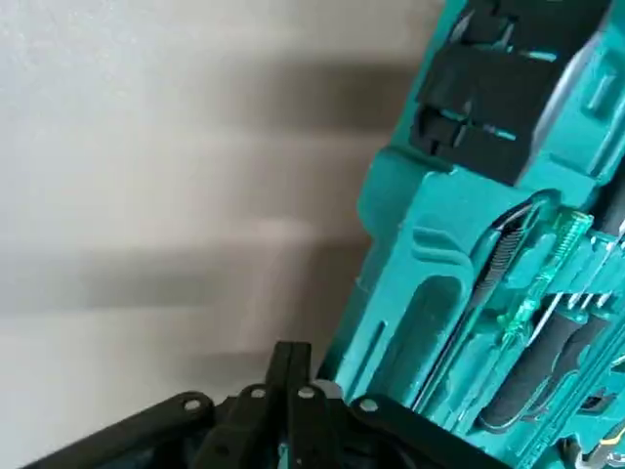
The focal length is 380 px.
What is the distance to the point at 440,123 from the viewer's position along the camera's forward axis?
123 mm

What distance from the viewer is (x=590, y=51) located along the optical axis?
0.330 ft

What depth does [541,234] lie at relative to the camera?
0.19 m

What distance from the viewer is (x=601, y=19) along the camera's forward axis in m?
0.10

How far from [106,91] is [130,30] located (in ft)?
0.09

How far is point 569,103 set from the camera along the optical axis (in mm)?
161

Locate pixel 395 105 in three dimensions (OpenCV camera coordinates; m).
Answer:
(0.043, -0.072, 0.201)

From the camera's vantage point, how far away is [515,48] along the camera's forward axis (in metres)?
0.11

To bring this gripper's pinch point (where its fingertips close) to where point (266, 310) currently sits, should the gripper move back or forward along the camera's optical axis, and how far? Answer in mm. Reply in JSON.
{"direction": "forward", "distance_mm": 87}

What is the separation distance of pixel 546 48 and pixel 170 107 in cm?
15.3

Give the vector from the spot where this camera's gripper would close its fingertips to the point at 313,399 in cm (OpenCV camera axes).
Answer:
(0.8, -0.6, -5.1)

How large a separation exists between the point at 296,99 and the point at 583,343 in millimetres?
256

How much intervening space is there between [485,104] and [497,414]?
0.22 m

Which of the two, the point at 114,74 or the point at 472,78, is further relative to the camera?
the point at 114,74

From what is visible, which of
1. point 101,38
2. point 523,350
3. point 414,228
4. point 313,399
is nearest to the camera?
point 313,399

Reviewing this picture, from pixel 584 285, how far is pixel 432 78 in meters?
0.18

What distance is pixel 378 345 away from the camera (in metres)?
0.15

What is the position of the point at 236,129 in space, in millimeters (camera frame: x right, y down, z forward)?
(-39, -56, 192)

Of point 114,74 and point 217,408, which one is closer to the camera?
point 217,408

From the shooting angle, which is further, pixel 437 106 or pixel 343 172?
pixel 343 172

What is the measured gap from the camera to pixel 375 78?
0.635ft

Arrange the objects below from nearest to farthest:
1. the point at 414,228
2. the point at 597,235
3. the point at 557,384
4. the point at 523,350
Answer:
the point at 414,228
the point at 597,235
the point at 523,350
the point at 557,384

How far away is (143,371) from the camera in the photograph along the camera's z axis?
9.53 inches

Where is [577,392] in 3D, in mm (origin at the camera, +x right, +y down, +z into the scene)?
(208, 120, 296)

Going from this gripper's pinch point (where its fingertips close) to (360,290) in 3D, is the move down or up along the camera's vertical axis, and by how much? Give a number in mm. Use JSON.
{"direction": "up", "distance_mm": 31}

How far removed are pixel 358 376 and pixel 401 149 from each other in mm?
91

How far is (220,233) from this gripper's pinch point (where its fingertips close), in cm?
9.2
